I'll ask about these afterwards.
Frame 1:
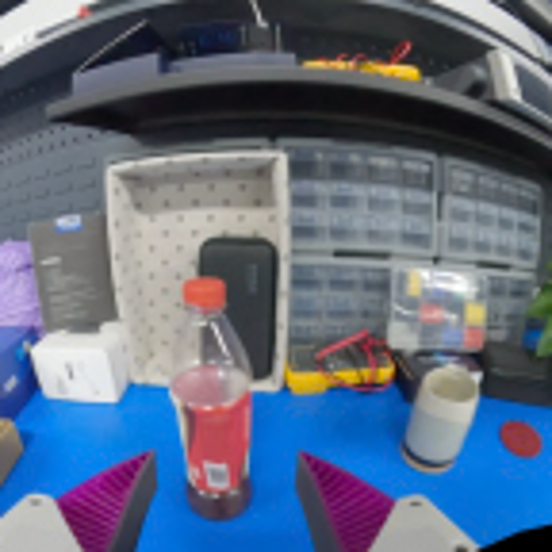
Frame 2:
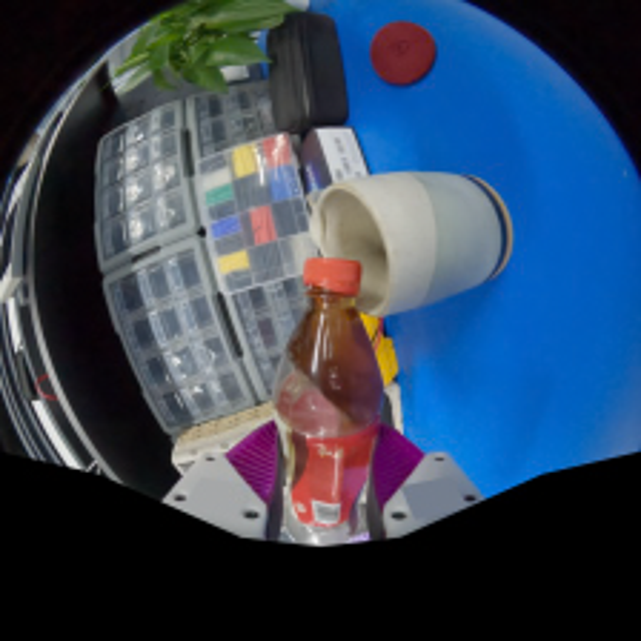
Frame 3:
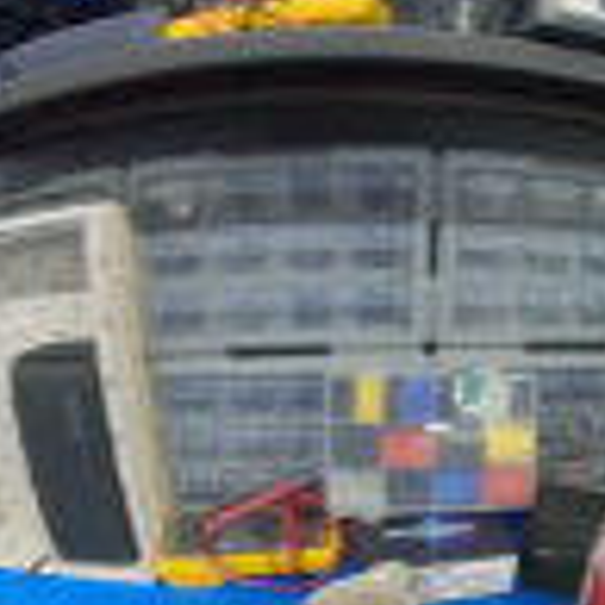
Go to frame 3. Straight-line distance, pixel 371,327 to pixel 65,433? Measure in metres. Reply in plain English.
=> A string stretched from pixel 371,327 to pixel 65,433 would measure 0.294 m.
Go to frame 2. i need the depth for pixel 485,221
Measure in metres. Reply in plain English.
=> The distance from the camera to pixel 485,221 is 0.107 m.
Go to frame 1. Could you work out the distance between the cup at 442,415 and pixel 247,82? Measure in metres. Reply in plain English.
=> The actual distance between the cup at 442,415 and pixel 247,82 is close to 0.478 m.
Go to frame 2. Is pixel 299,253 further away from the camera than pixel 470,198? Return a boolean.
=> true
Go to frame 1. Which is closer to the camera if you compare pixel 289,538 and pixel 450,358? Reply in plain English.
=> Of pixel 289,538 and pixel 450,358, the lower depth value goes to pixel 289,538.
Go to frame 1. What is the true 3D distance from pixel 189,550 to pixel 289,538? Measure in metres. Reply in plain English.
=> Pixel 289,538 lies at a distance from pixel 189,550 of about 0.102 m.
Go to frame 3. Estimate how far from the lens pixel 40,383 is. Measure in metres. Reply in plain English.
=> The depth at pixel 40,383 is 0.432 m.
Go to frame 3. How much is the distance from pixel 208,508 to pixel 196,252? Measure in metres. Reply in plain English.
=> The real-world distance between pixel 208,508 and pixel 196,252 is approximately 0.263 m.
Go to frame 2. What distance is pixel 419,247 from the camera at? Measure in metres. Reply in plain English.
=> The distance from the camera to pixel 419,247 is 0.092 m.
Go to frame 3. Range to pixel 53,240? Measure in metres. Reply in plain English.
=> The z-distance from the camera to pixel 53,240 is 0.477 m.
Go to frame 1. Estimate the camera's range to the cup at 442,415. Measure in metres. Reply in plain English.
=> Measured from the camera, the cup at 442,415 is 0.318 m away.
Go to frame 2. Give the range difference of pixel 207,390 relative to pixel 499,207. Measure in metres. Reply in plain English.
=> The depth of pixel 207,390 exceeds that of pixel 499,207 by 0.234 m.
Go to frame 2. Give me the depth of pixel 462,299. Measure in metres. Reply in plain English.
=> The z-distance from the camera to pixel 462,299 is 0.185 m.
